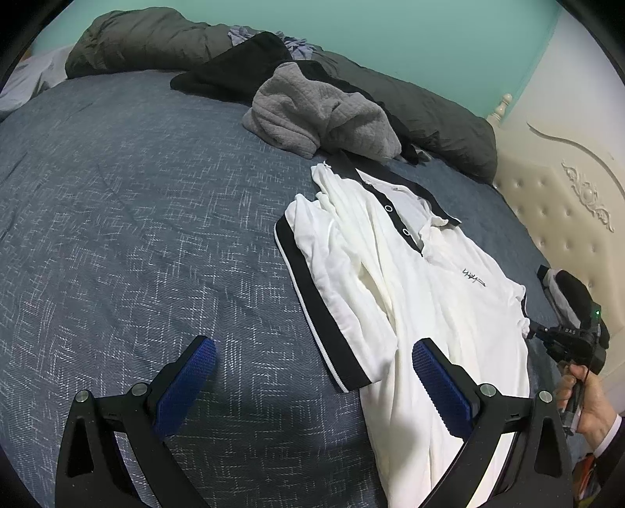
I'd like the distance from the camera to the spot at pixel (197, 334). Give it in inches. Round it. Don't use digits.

five inches

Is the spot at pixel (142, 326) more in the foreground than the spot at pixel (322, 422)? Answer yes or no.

yes

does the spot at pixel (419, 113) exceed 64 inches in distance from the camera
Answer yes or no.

no

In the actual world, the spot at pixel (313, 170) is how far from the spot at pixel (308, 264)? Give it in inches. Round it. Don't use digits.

eight inches

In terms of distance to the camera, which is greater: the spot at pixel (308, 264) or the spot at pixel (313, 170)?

the spot at pixel (313, 170)

